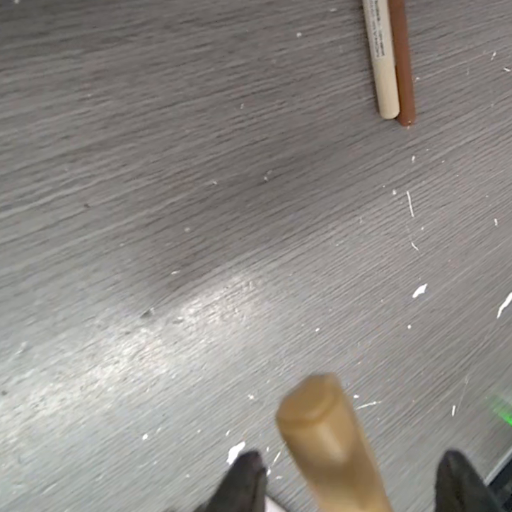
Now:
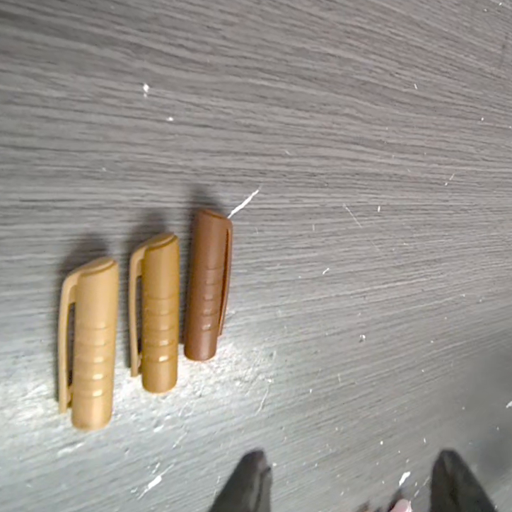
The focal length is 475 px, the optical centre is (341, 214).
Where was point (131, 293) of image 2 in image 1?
out of view
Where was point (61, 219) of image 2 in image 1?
out of view
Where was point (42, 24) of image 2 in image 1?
out of view
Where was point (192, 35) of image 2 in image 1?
out of view
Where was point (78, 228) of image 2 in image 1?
out of view
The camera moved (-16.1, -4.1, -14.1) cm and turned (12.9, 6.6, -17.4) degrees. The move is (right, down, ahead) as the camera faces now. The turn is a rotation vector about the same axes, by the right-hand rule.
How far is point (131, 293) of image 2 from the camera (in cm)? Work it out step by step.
In image 1: out of view, so can't triangulate
Depth by eye: about 17.2 cm
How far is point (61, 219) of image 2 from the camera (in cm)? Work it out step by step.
In image 1: out of view, so can't triangulate
Depth by eye: about 15.7 cm
